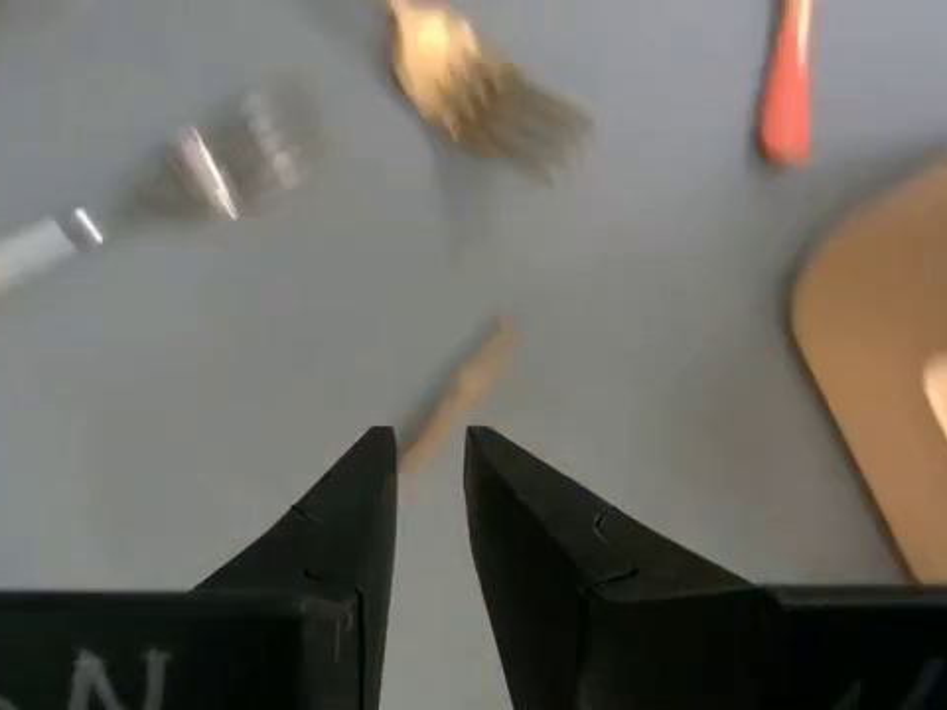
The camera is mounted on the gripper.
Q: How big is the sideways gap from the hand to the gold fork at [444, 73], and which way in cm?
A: 0.7 to the right
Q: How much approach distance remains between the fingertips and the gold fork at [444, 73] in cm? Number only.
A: 10.6
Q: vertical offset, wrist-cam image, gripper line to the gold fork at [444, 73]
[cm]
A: 6.5 up
